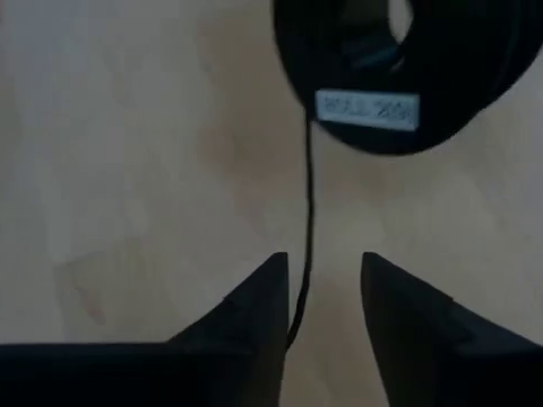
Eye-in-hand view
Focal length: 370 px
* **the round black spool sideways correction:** 1.1 inches to the right
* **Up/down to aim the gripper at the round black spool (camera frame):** up
